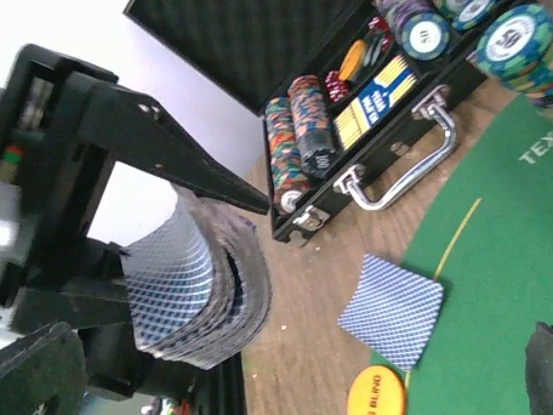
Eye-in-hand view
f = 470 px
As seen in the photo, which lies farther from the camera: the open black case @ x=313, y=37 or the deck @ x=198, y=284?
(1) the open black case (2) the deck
1
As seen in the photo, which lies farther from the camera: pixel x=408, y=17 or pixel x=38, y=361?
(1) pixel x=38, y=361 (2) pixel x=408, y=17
2
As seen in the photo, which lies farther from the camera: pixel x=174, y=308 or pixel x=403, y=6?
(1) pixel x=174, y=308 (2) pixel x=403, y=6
2
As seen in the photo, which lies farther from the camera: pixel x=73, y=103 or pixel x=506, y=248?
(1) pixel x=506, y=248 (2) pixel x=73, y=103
1
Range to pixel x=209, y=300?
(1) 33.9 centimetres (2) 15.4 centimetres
2
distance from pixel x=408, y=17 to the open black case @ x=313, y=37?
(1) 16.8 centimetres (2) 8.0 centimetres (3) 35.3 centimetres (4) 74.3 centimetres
1
